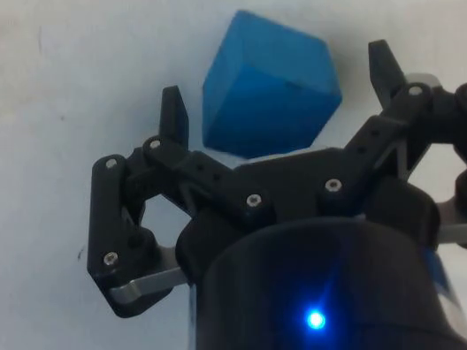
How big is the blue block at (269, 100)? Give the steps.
True size ≈ 6.7 cm
Edges: (248, 158), (295, 30)
Size in the image = sqrt((295 - 248)^2 + (158 - 30)^2) = 136 px
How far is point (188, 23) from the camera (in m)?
0.265
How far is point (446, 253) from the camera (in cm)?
38.6
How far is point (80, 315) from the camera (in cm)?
44.1
